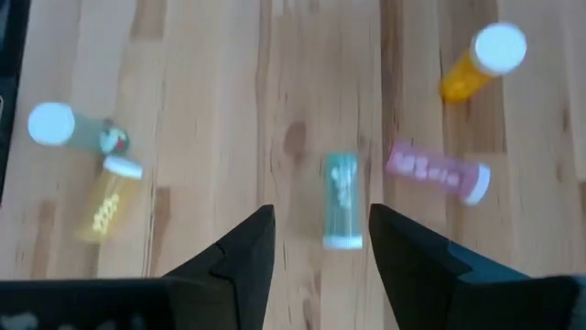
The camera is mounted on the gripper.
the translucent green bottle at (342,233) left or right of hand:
right
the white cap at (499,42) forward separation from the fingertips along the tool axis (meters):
0.078
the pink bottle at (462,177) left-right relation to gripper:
right
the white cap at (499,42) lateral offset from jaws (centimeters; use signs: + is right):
9.9
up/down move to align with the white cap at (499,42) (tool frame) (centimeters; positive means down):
-6.2
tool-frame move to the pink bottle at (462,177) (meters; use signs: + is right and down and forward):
(0.104, 0.025, 0.096)
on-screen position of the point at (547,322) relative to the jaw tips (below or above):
below
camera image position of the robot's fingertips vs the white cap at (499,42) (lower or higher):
lower
